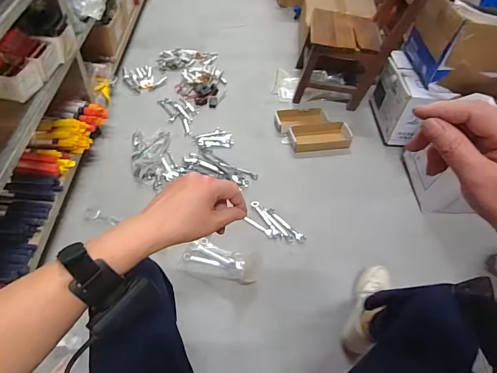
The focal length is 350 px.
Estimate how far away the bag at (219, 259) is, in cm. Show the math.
Edges: (182, 254), (258, 269)
Physical span parallel to the image plane ≈ 21.4 cm
Span in pixels = √((258 - 182)² + (269 - 254)²) = 77 px
Distance = focal length · physical span / span in pixels = 350 · 21.4 / 77 = 97.3 cm
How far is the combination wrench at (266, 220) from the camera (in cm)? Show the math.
Edges: (251, 202), (278, 234)
Physical span parallel to the image plane ≈ 13.1 cm
Span in pixels = √((278 - 251)² + (234 - 202)²) = 42 px
Distance = focal length · physical span / span in pixels = 350 · 13.1 / 42 = 109.2 cm
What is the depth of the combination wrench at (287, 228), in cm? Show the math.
Edges: (266, 209), (304, 241)
Physical span parallel to the image plane ≈ 15.7 cm
Span in pixels = √((304 - 266)² + (241 - 209)²) = 50 px
Distance = focal length · physical span / span in pixels = 350 · 15.7 / 50 = 109.9 cm
